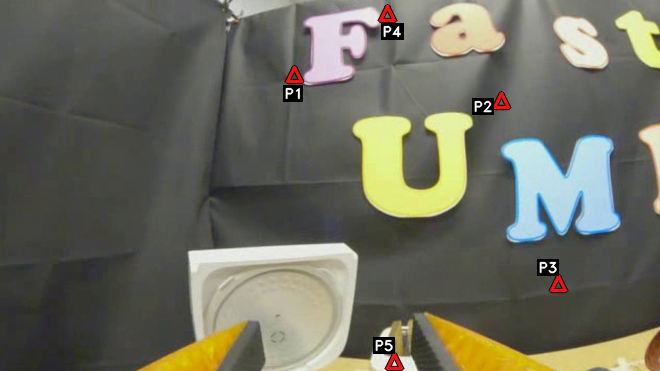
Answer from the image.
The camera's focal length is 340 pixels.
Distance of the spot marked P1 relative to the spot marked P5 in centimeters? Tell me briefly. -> 110.4 cm
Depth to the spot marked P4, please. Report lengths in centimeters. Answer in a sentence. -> The depth is 110.8 cm.
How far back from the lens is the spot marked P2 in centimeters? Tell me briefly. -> 88.2 cm or so.
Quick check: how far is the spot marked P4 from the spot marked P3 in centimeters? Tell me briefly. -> Around 119.9 cm, point to point.
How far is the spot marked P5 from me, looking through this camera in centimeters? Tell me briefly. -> Depth: 56.3 cm.
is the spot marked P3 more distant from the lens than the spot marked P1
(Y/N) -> N.
